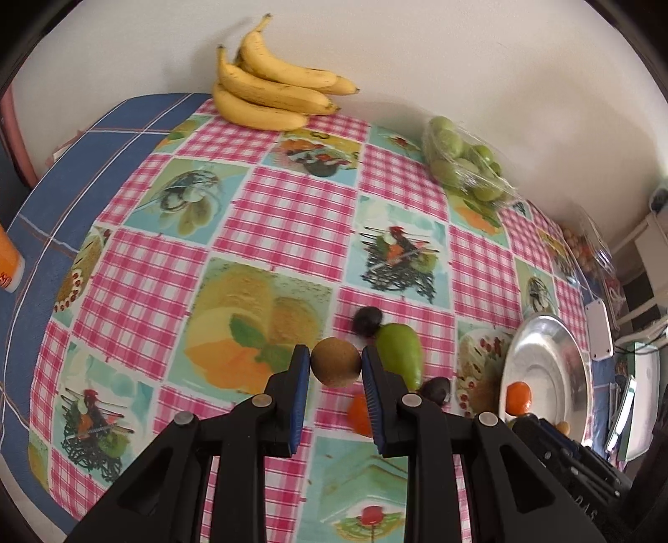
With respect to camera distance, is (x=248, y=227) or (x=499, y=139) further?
(x=499, y=139)

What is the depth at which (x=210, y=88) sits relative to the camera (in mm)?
338

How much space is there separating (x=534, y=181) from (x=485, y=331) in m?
0.397

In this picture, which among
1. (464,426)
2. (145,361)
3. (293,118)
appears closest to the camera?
(464,426)

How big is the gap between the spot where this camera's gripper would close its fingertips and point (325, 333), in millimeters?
77

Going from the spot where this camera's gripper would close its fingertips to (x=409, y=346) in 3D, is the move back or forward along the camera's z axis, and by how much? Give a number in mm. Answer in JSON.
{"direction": "forward", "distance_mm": 50}

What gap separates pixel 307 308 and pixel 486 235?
0.890ft

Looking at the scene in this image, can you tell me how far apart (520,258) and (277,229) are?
1.137 feet

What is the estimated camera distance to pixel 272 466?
0.496 feet

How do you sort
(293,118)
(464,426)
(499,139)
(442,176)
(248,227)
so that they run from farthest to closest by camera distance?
(499,139) → (442,176) → (293,118) → (248,227) → (464,426)

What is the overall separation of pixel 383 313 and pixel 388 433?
0.161m

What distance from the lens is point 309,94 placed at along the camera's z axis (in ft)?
0.881

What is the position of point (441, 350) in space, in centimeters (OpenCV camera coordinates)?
(10.2, 5.9, 22.3)

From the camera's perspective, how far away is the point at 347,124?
0.359 metres

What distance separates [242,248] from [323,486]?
0.698ft

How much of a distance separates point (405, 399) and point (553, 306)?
1.286 ft

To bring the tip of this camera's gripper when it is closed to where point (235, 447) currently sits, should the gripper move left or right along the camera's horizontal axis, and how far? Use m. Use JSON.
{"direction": "left", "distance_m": 0.027}

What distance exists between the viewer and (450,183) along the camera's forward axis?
32.2 cm

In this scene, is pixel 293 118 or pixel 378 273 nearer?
pixel 378 273

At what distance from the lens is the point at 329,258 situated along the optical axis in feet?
0.779

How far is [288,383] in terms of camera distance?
9.1cm

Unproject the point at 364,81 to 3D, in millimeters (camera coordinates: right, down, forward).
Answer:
(51, -337, 318)

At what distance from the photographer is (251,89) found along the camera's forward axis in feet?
0.861

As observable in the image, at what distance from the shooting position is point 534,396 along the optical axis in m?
0.221

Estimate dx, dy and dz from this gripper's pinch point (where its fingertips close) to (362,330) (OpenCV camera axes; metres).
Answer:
(0.023, -0.001, 0.070)

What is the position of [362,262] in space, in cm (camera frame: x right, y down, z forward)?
(2.8, -2.4, 24.4)

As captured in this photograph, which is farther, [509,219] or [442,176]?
[509,219]
